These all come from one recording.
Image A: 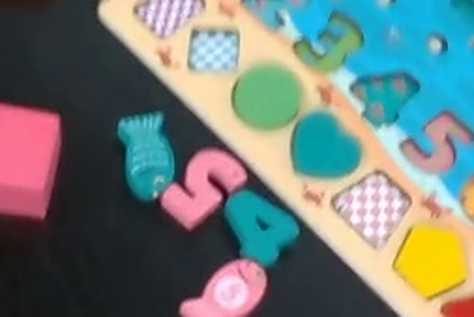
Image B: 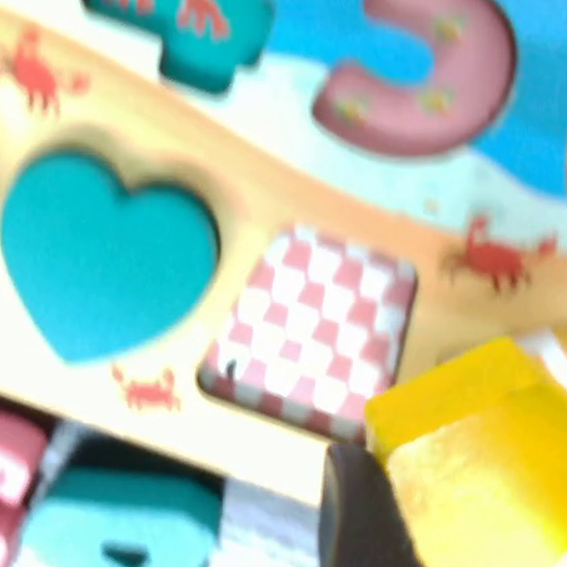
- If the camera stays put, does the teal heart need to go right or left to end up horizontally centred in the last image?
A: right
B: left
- A
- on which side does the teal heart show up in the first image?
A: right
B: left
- A
